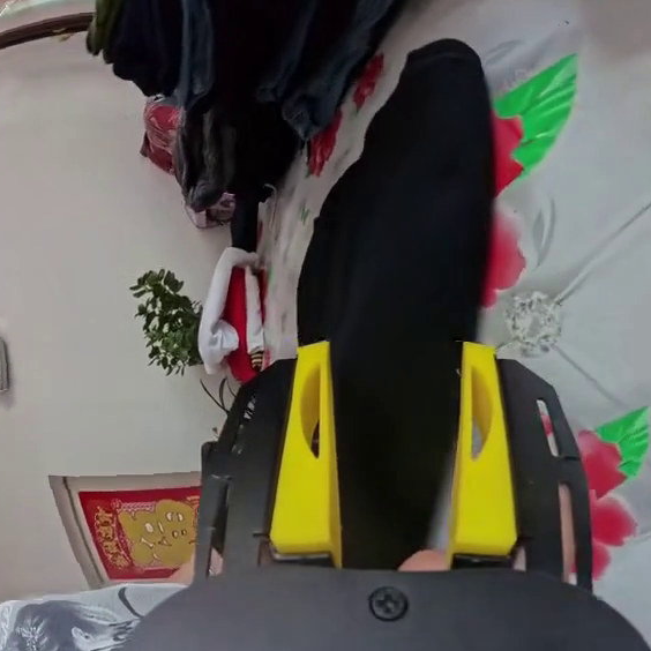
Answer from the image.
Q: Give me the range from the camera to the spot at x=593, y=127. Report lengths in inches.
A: approximately 3.7 inches
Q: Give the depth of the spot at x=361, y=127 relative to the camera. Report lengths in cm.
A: approximately 37.3 centimetres
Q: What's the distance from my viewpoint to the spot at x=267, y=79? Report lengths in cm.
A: approximately 38.1 centimetres
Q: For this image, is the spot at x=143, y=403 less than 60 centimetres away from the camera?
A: no
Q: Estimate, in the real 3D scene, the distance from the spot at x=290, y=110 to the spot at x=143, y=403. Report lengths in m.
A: approximately 1.394 metres
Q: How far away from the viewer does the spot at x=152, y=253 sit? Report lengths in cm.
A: approximately 145.9 centimetres
